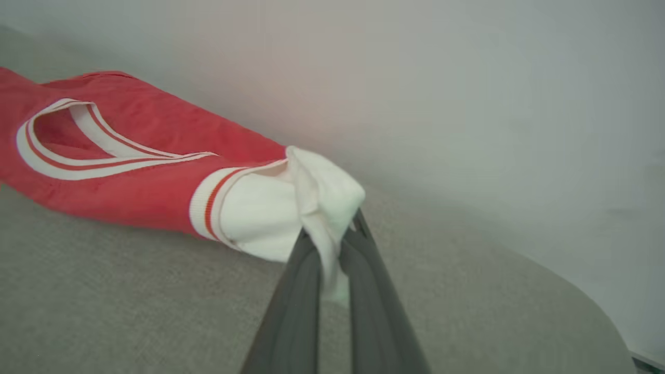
3D distance between the point at (404, 40) and the point at (155, 312)	0.338 metres
the point at (404, 40) depth (from camera)	0.282 metres
the point at (442, 275) distance from viewpoint	0.248 metres
lens-to-point at (155, 312) distance	0.160 metres
sensor-to-point at (558, 254) distance	0.425 metres
deeper of the point at (402, 259) and the point at (535, 247)	the point at (535, 247)
depth at the point at (508, 173)	0.353 metres
